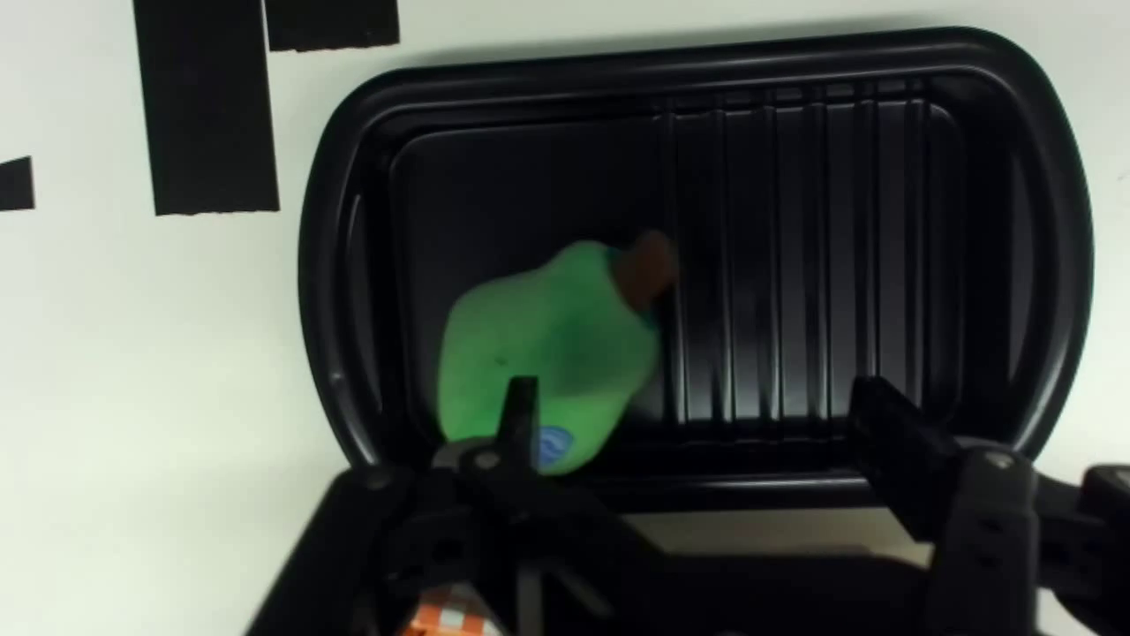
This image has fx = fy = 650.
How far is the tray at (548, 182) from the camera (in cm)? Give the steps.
True size: about 15.3 cm
Opposite edges: (678, 48), (714, 510)
Apparent size = sqrt((714 - 678)^2 + (510 - 48)^2) = 463 px
Depth = focal length * true size / apparent size = 650 * 15.3 / 463 = 21.5 cm
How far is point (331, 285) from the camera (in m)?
0.228
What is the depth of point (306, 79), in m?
0.245
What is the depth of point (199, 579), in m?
0.276
